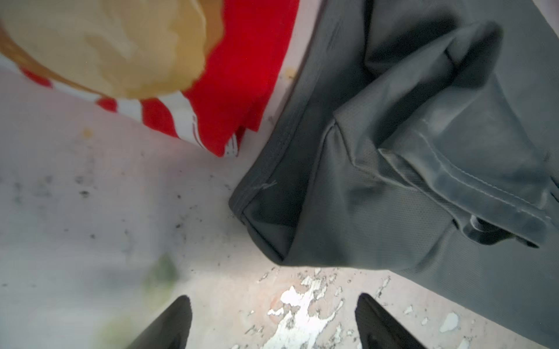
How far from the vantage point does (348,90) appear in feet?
0.395

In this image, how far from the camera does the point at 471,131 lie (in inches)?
4.71

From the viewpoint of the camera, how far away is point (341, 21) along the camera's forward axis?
0.115 metres

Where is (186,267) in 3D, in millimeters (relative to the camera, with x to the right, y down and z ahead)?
(-48, 41, 110)

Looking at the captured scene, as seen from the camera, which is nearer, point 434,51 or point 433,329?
point 434,51

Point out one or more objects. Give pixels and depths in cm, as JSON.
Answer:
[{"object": "table", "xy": [90, 211], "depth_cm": 9.4}]

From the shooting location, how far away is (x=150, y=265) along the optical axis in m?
0.105

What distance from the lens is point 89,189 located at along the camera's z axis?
0.093m

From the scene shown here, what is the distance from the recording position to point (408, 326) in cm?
16.5

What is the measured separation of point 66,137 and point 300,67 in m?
0.120

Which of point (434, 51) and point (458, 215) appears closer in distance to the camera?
point (434, 51)

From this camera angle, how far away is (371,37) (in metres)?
0.114

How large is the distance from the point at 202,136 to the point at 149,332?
0.071m

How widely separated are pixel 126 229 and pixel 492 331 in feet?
1.107

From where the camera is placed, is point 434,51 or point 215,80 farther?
point 434,51

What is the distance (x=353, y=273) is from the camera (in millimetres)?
142

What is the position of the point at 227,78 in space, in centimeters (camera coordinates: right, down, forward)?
(-1.7, -3.9, 7.3)

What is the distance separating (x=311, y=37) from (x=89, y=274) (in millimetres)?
167
